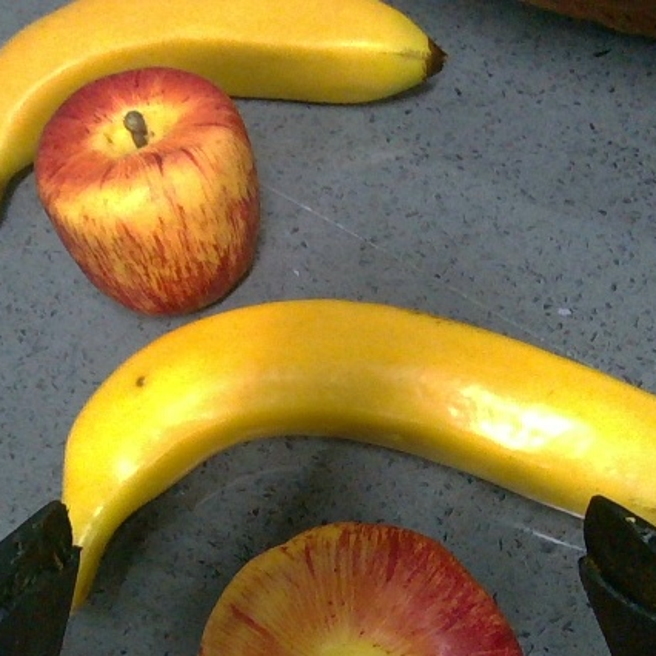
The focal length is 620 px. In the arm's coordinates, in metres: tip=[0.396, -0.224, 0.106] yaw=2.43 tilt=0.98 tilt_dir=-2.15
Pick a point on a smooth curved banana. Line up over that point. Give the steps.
Smooth curved banana: pixel (384, 393)
Where the gripper would land: (324, 536)
Gap right in the picture ≈ 0.016 m
Gap up in the picture ≈ 0.043 m
Picture right, in the arm's axes = (cos(yaw), sin(yaw)) = (cos(2.43), sin(2.43)) = (-0.757, 0.653)
Picture up, in the arm's axes = (-sin(yaw), cos(yaw)) = (-0.653, -0.757)
Move = gap right × picture right + gap up × picture up = 0.016 × (-0.757, 0.653) + 0.043 × (-0.653, -0.757) = (-0.040, -0.022) m
New position = tip + move = (0.396, -0.224) + (-0.040, -0.022) = (0.356, -0.246) m
Distance to move = √((-0.040)² + (-0.022)²) = 0.046 m
Lined up before moving (within 0.02 m)? 0.046 ≥ 0.02, so no
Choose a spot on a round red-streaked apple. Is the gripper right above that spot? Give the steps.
Round red-streaked apple: pixel (365, 647)
Where the gripper would land: (324, 536)
Gap right in the picture ≈ 0.007 m
Gap up in the picture ≈ -0.020 m
Picture right, in the arm's axes = (cos(yaw), sin(yaw)) = (cos(2.43), sin(2.43)) = (-0.757, 0.653)
Picture up, in the arm's axes = (-sin(yaw), cos(yaw)) = (-0.653, -0.757)
Move = gap right × picture right + gap up × picture up = 0.007 × (-0.757, 0.653) + (-0.020) × (-0.653, -0.757) = (0.008, 0.020) m
New position = tip + move = (0.396, -0.224) + (0.008, 0.020) = (0.404, -0.204) m
Distance to move = √(0.008² + 0.020²) = 0.022 m
Lined up (within 0.02 m)? 0.022 ≥ 0.02, so no
